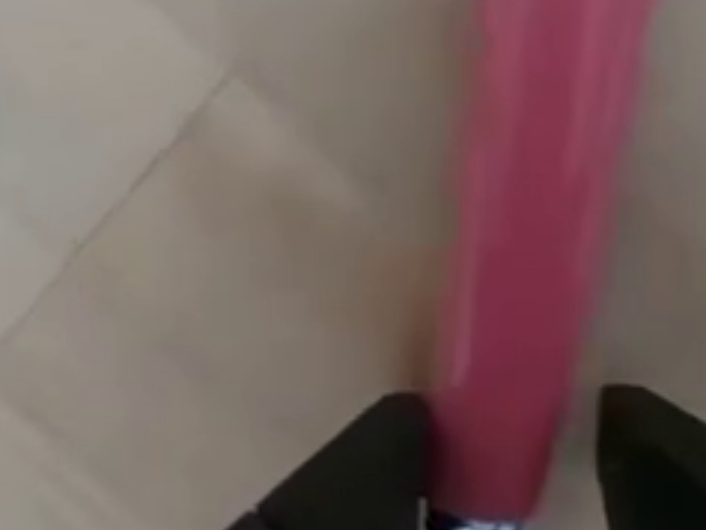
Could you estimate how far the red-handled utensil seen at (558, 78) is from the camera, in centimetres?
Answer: Somewhere near 8.6 centimetres.
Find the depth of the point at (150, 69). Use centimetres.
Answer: 9.9 centimetres or so.
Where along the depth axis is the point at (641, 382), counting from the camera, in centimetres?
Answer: The point at (641, 382) sits about 10.1 centimetres away.
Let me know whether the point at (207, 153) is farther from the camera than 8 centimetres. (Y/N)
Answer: Y
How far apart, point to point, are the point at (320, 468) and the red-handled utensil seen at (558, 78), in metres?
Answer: ~0.040 metres
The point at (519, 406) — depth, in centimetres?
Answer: 9.5 centimetres, roughly.
